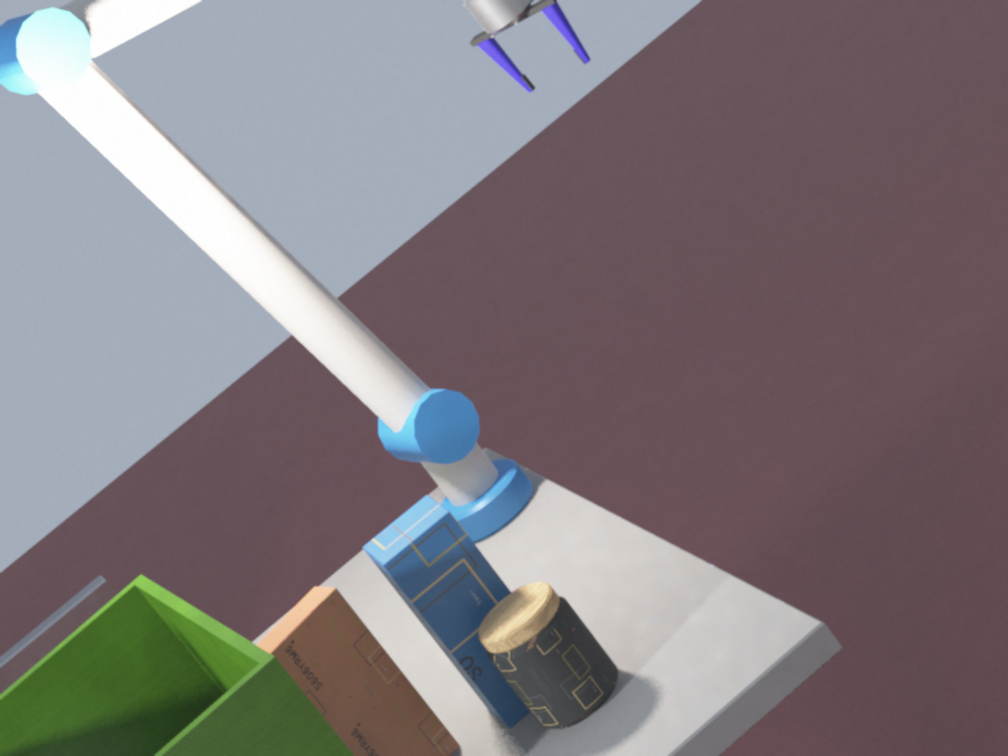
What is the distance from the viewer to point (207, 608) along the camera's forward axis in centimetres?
607.7

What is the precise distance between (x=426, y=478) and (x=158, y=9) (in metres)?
3.14

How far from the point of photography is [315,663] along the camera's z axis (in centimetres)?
258.0

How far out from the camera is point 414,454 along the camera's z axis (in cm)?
297.7

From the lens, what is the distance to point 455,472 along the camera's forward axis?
9.812ft

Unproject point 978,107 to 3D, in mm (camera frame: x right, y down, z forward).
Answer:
(886, -504, 5759)

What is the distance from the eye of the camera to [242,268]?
9.472ft

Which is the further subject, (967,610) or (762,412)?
(762,412)

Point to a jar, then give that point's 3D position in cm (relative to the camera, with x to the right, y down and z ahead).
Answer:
[548, 656], at (3.7, 22.7, 251.8)

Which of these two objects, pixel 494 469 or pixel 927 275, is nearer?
pixel 494 469

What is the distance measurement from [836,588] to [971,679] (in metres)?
0.48

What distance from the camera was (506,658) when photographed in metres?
2.52

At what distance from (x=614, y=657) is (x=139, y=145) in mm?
658

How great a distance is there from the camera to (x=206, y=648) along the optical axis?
268.6 centimetres

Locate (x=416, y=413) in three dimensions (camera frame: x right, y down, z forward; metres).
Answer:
(-0.083, 0.034, 2.952)

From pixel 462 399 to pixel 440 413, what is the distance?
0.03 meters

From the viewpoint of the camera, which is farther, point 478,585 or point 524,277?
point 524,277

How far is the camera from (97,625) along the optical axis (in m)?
2.79
